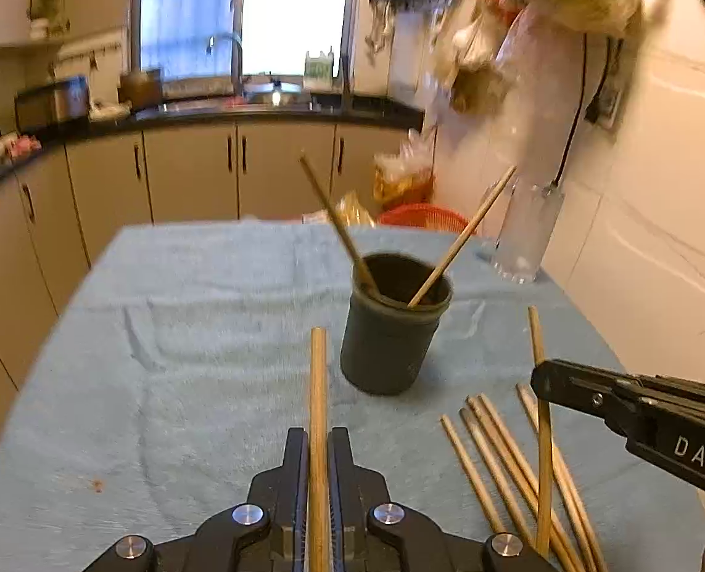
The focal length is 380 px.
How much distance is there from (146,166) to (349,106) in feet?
3.15

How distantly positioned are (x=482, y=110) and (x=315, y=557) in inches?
45.33

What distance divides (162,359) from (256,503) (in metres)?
0.29

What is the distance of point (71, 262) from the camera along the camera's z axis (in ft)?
4.20

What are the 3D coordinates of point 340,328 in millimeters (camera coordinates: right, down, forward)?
(-13, 44, 398)

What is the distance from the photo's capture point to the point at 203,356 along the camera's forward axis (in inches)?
13.14

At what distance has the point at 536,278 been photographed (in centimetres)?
57.7

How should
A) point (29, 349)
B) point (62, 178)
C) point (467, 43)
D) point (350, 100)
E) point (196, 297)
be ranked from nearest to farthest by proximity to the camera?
point (196, 297) → point (467, 43) → point (29, 349) → point (62, 178) → point (350, 100)

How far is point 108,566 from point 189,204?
155.8 cm

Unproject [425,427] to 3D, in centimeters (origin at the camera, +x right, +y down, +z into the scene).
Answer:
(6.4, 11.8, 30.3)

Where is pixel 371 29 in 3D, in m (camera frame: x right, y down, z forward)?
(0.128, -1.320, 1.611)

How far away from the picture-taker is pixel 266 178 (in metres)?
1.44

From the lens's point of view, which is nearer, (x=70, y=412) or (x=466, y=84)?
(x=70, y=412)

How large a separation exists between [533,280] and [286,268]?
1.271ft

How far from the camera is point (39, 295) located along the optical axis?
3.346 feet

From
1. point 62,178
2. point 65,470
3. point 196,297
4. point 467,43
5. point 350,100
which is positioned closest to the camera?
point 65,470

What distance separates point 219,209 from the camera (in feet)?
4.82

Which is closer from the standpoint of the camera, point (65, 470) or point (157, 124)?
point (65, 470)

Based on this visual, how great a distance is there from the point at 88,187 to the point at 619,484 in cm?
177.7

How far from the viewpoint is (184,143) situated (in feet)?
4.21

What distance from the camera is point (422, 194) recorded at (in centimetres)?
135.6

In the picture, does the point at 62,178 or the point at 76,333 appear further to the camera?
the point at 62,178

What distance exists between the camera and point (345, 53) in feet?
5.60
